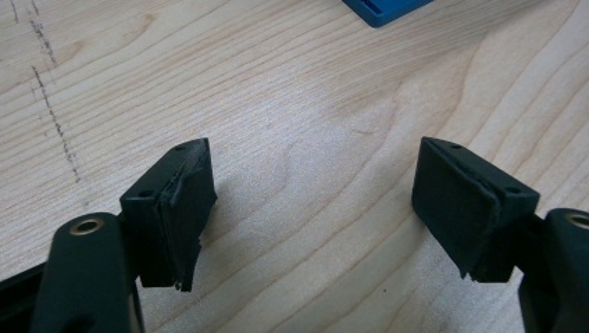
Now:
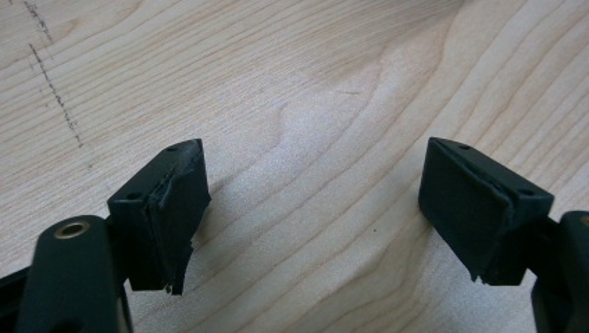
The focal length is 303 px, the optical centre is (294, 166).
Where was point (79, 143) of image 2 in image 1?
[77, 177]
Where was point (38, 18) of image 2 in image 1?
[43, 39]
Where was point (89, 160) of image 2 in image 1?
[86, 196]
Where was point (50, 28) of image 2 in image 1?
[55, 50]
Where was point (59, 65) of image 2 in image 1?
[61, 91]
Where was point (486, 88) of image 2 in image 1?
[509, 132]
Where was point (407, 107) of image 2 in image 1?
hidden
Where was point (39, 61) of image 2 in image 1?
[41, 86]
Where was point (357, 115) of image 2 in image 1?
[370, 158]
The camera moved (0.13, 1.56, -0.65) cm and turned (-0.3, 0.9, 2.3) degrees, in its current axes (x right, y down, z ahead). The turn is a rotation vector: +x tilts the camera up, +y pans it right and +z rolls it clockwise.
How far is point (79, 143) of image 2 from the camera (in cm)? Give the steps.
In image 1: (77, 177)
Lens distortion: small
Corrected for the turn = (77, 177) rotated by (0.3, -0.9, -2.3) degrees = (70, 184)
Disparity in y = 184 - 143 = 41 px
Pixels from centre = 184 - 166 = 18 px
Depth = (focal length × move down - pixels from centre × move ahead) / disparity = (303 × 1.56 - 18 × (-0.65)) / 41 = (472.68 - (-11.7)) / 41 = 484.38 / 41 = 11.8 cm
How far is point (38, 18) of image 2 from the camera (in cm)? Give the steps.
In image 1: (43, 39)
Lens distortion: small
Corrected for the turn = (43, 39) rotated by (0.3, -0.9, -2.3) degrees = (29, 46)
Disparity in y = 46 - 18 = 28 px
Pixels from centre = 46 - 166 = -120 px
Depth = (focal length × move down - pixels from centre × move ahead) / disparity = (303 × 1.56 - (-120) × (-0.65)) / 28 = (472.68 - 78) / 28 = 394.68 / 28 = 14.1 cm
